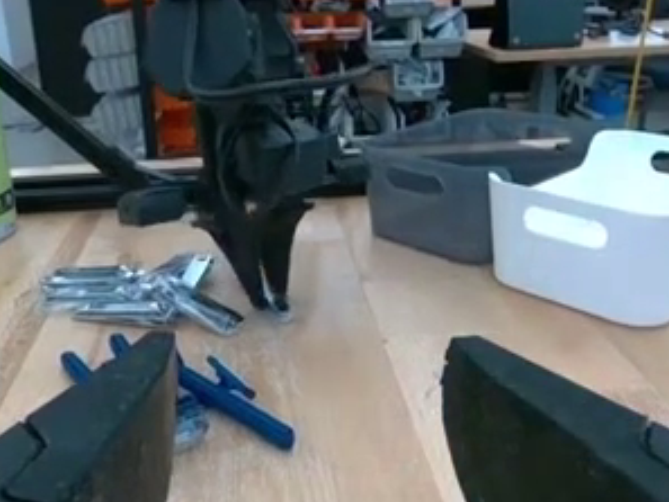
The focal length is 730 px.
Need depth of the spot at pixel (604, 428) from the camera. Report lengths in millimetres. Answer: 76 millimetres
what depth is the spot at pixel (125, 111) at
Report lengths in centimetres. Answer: 258.3 centimetres
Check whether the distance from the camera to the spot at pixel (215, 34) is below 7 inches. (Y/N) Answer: N
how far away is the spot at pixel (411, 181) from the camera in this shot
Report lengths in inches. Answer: 23.9 inches
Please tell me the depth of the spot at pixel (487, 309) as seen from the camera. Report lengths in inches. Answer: 20.8 inches
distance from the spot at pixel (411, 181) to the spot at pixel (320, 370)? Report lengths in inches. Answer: 8.4 inches
